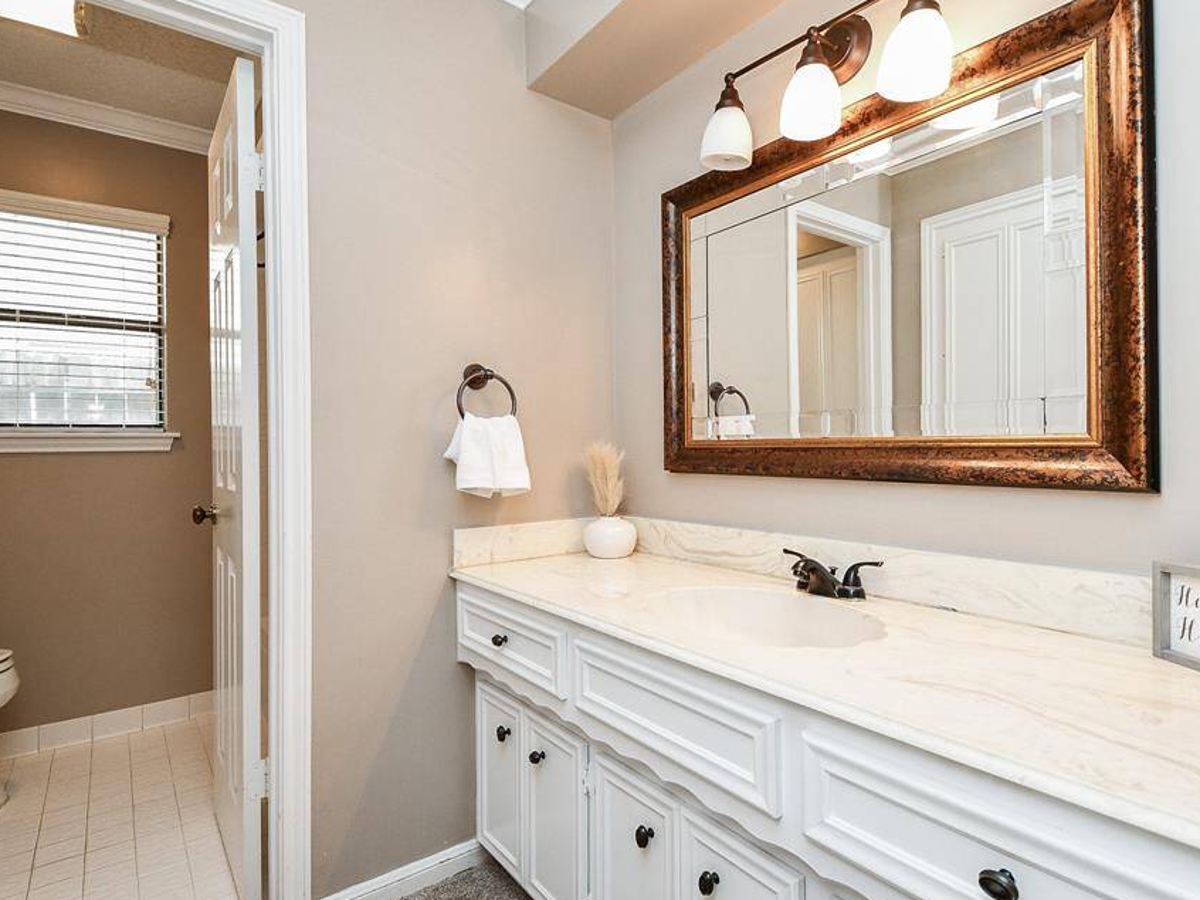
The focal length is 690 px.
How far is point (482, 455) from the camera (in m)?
1.787
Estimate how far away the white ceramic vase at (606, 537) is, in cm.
195.0
